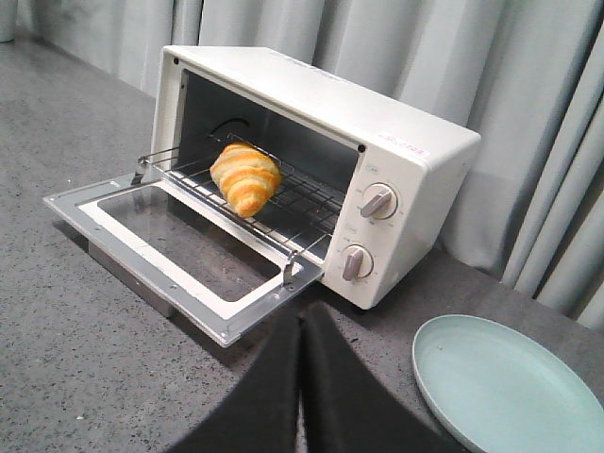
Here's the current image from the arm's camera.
(1) Say whether pixel 269,34 sits closer to the lens than pixel 24,52 does. Reply YES or NO.
Solution: YES
(2) Give the depth of pixel 551,318 relative to the camera. In metres, please.
Solution: The camera is 0.64 m from pixel 551,318.
(3) Find the depth of pixel 521,305. In metres, please.
Solution: Looks like 0.65 m.
(4) How much deeper does pixel 135,124 sit in the image than pixel 40,150 in metres?
Solution: That's about 0.17 m.
(5) Pixel 24,52 is how far from pixel 135,124 in metres?
Solution: They're about 0.42 m apart.
